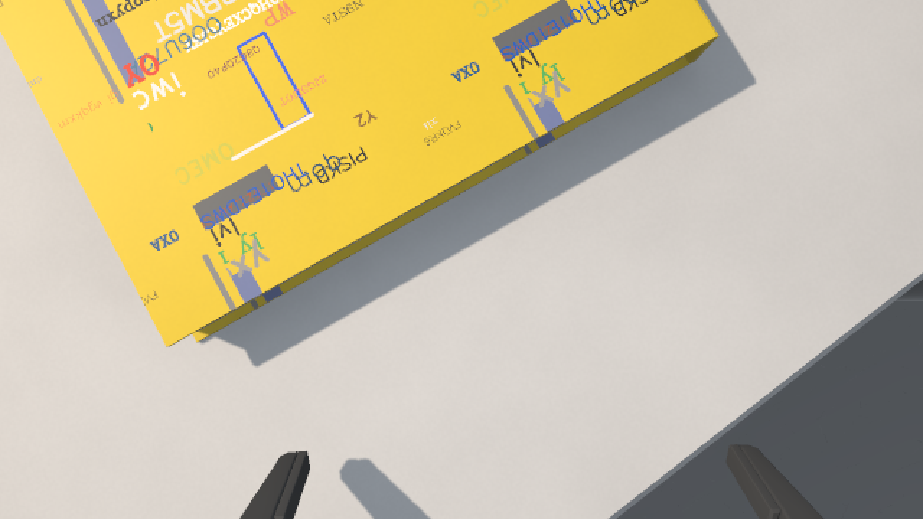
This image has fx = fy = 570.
Prompt: Report the depth value at pixel (x=606, y=291). (Unit: centimetres) Leave out the unit.
Response: 12.9

Prompt: By how much, and which way, is pixel (x=111, y=176) off to the side of the gripper, in centimetres? Leave out the unit. Count right as positive.
Response: -8.4

Prompt: Sideways move to line up with pixel (x=375, y=167), please. (Unit: centimetres) Leave out the unit. Count right as positive.
Response: -2.9

Prompt: Do we move right or left to line up with pixel (x=606, y=291)?
Response: right

Prompt: Looking down the gripper's axis, how far ahead of the tips is pixel (x=111, y=176), in centimetres? Leave out the unit.
Response: 2.3

Prompt: Pixel (x=375, y=167): still ahead of the fingertips after they advance 4 centimetres in the direction they face?
Response: No.

